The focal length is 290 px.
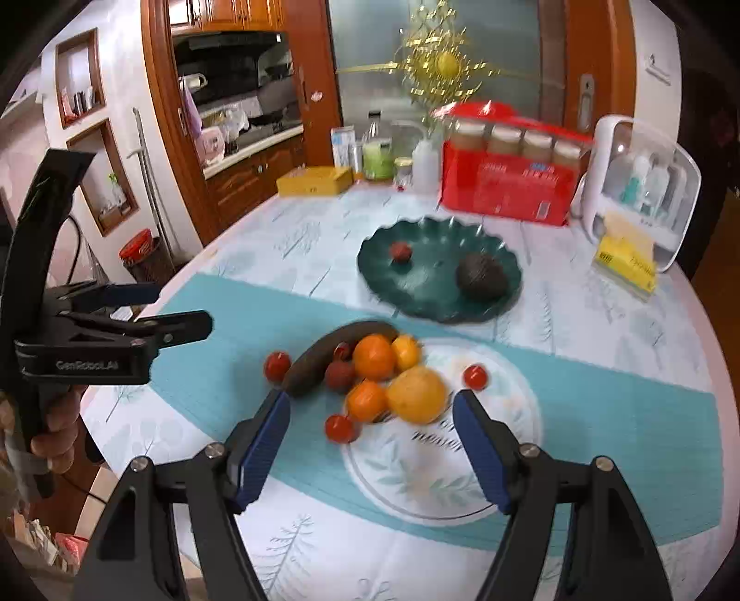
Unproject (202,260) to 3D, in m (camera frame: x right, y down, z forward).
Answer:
(-0.354, -0.122, 0.511)

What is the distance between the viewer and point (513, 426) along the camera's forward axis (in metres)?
0.241

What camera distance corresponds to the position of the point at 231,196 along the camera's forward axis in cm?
132.3

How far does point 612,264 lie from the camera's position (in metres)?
0.358

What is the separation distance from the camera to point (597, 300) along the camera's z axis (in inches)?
13.55

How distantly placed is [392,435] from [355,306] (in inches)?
7.08

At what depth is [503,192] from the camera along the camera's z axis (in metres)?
0.471

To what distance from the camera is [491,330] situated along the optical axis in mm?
327

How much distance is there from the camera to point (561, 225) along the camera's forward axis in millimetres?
494

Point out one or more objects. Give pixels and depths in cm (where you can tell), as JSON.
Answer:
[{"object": "yellow fruit", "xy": [416, 395], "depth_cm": 23.0}, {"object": "long dark fruit", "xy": [323, 358], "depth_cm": 28.6}, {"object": "white dispenser box", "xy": [648, 184]}, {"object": "dark green scalloped plate", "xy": [434, 301], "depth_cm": 36.3}, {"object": "yellow box", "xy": [314, 180], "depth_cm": 62.9}, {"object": "yellow tissue pack", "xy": [626, 258]}]

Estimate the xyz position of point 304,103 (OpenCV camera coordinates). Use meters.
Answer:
(-0.195, -0.625, 0.631)

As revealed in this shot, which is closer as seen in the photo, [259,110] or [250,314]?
[250,314]

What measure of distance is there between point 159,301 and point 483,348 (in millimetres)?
555

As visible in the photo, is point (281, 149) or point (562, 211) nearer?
point (562, 211)

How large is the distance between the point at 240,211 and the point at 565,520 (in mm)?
1756

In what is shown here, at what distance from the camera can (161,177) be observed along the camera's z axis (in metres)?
1.003

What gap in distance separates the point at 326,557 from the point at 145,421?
0.929ft
